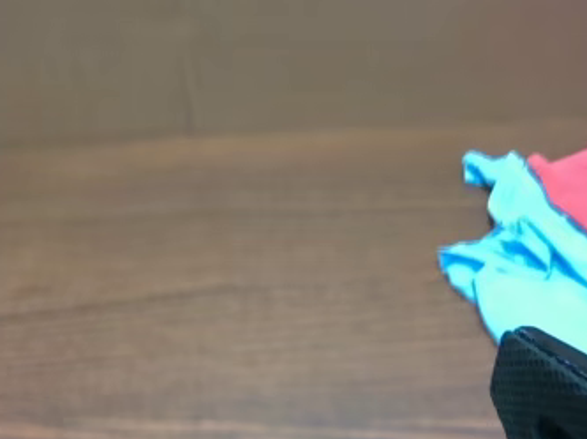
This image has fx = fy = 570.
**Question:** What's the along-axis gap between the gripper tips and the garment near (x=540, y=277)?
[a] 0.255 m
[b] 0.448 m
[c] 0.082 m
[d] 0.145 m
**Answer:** [a]

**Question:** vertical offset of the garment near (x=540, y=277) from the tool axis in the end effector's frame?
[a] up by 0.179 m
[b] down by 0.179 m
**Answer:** [b]

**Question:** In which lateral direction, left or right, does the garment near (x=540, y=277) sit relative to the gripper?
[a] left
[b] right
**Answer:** [b]

